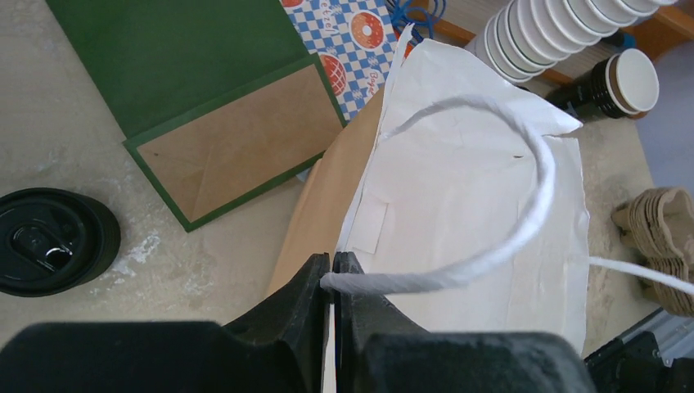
Question: For this image, determine the depth of the checkered doughnut-print bag at [359, 37].
Answer: 43 centimetres

Question: For this image, determine the depth of the black-lidded cup at [49, 241].
Answer: 28 centimetres

Question: Hey, is the hand aimed at the checkered doughnut-print bag at [359, 37] to within about 3 centimetres?
Answer: no

Question: Left or right of the gripper: the black-lidded cup at [49, 241]?
Answer: left

